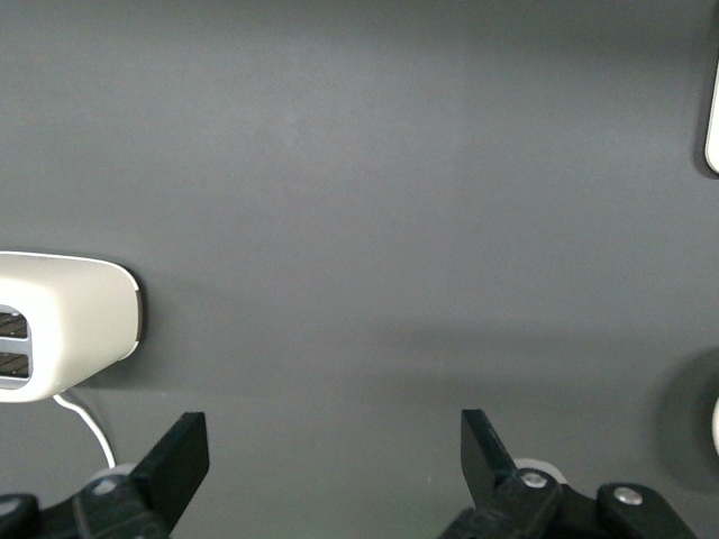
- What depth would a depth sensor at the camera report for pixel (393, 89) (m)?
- around 0.525 meters
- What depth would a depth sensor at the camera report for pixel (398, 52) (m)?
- around 0.518 meters
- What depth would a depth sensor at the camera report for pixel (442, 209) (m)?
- around 0.545 meters
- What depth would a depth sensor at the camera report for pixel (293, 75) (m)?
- around 0.527 meters
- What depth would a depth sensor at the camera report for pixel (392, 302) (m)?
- around 0.565 meters
